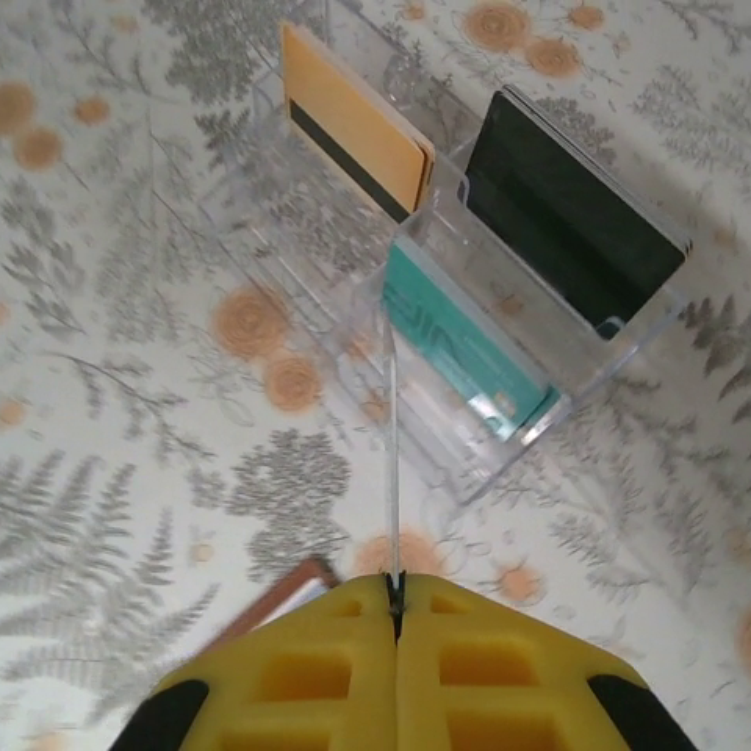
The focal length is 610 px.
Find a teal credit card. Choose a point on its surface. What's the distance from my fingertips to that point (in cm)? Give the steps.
Where the fingertips would meet: at (395, 607), depth ≈ 9.3 cm
Teal credit card: at (434, 313), depth ≈ 25.0 cm
Forward = object depth − fingertip depth = 25.0 − 9.3 = 15.7 cm
Right of the fingertips ≈ 1.8 cm
Down from the fingertips ≈ -6.1 cm
Straight-line distance = √(forward² + right² + down²) = √(15.7² + 1.8² + (-6.1)²) = 16.9 cm
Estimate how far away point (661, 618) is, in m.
0.27
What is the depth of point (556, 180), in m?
0.22
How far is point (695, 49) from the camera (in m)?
0.36
